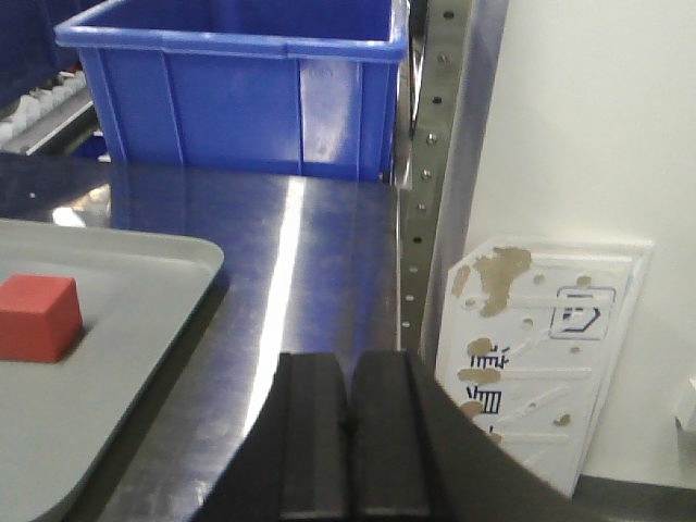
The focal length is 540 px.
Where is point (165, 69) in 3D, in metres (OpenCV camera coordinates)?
(-0.183, -0.176, 0.536)

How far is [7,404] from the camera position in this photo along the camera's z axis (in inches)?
10.20

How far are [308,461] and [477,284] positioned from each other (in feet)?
2.722

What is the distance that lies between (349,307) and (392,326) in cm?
3.4

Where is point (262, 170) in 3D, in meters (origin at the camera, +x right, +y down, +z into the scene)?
(-0.097, -0.084, 0.601)

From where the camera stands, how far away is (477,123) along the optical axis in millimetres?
809

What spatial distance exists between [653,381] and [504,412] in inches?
11.09

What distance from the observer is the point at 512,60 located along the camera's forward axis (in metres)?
0.738

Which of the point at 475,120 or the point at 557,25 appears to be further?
the point at 475,120

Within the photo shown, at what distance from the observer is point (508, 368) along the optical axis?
3.130 feet

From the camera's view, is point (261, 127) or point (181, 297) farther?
point (261, 127)

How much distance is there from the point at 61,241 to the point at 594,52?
2.247 feet

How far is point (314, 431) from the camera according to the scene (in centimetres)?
8.7

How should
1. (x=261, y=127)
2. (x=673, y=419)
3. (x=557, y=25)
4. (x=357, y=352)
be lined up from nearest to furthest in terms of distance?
1. (x=357, y=352)
2. (x=261, y=127)
3. (x=557, y=25)
4. (x=673, y=419)

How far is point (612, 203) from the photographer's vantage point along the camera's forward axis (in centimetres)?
82.9

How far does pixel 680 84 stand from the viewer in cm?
73.5

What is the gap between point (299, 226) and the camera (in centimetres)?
46.9

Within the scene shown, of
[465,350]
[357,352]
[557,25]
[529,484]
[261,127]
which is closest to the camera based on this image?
[529,484]

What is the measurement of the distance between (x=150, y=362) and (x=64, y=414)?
0.158ft

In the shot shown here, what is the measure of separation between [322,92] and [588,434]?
2.844 feet

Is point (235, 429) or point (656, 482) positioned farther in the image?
point (656, 482)

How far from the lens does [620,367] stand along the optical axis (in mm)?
983

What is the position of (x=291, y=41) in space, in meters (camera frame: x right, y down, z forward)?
(-0.054, -0.194, 0.511)
